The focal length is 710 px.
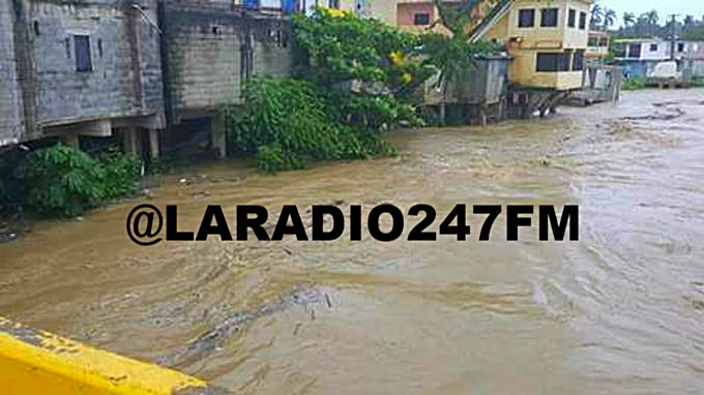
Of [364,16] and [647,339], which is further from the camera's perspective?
[364,16]

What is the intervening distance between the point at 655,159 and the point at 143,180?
12861 mm

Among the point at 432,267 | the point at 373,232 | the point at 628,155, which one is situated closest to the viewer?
the point at 432,267

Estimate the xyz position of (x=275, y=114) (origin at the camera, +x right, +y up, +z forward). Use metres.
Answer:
(-1.71, 1.87, 15.90)

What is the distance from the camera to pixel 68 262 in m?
9.10

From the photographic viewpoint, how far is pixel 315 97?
17.4m

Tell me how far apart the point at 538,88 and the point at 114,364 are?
95.3 feet

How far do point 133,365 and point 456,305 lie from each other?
219 inches

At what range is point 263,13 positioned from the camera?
55.4 feet

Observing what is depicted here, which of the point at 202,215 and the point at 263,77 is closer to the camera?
the point at 202,215

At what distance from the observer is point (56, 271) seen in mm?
8727

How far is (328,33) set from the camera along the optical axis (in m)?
18.3

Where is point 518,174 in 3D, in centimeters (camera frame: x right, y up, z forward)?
(380, 53, 1619)

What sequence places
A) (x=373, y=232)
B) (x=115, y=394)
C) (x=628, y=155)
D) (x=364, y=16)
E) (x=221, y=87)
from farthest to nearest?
(x=364, y=16), (x=628, y=155), (x=221, y=87), (x=373, y=232), (x=115, y=394)

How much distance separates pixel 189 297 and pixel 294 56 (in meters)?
11.5

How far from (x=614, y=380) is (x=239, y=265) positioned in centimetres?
470

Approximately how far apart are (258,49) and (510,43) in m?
15.9

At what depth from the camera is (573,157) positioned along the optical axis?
752 inches

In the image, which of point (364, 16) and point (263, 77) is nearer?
point (263, 77)

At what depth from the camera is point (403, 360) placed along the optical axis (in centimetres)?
609

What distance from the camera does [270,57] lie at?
17.2 m

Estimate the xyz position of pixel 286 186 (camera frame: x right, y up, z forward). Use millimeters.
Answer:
(-1314, 217, 14148)

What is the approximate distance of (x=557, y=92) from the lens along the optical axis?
1173 inches
